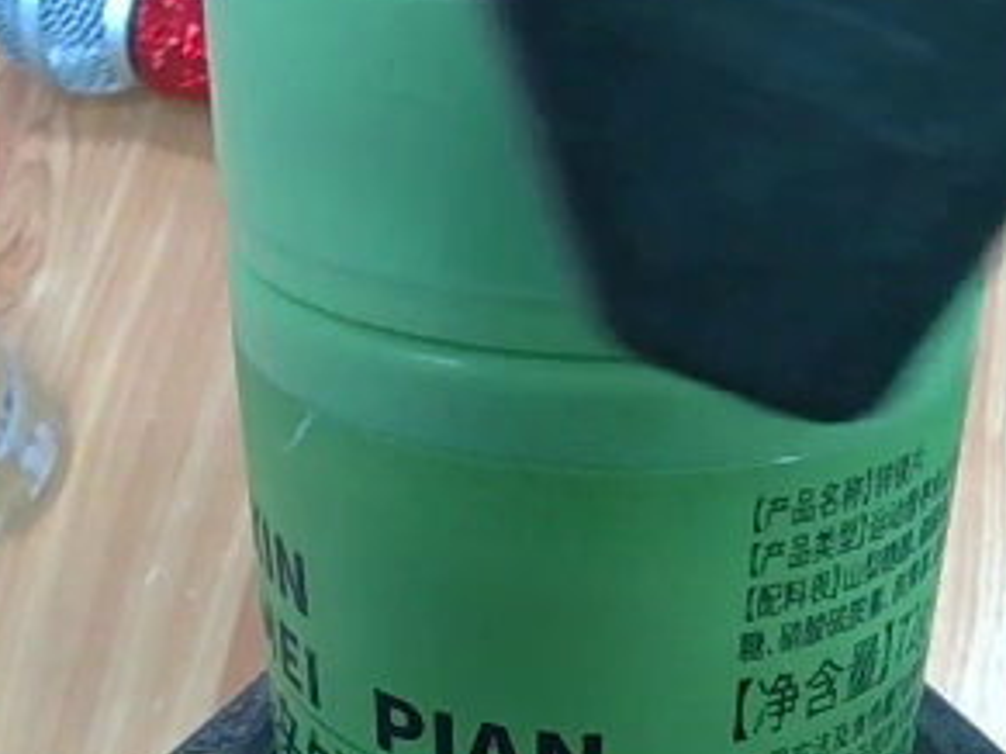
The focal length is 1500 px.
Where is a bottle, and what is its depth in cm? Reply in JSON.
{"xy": [603, 568], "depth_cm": 8.4}
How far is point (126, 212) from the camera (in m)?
0.401
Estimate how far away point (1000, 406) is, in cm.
37.6
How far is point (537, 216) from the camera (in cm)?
7.5
